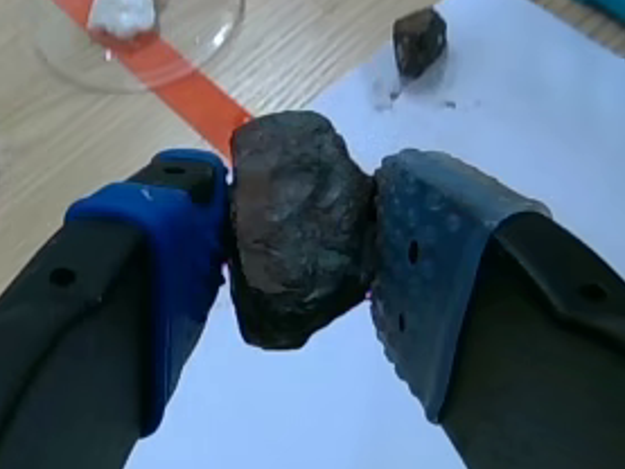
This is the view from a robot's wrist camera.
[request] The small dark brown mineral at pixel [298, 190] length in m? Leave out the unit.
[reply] 0.04
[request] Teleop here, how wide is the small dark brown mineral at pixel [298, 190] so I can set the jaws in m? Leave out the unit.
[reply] 0.02
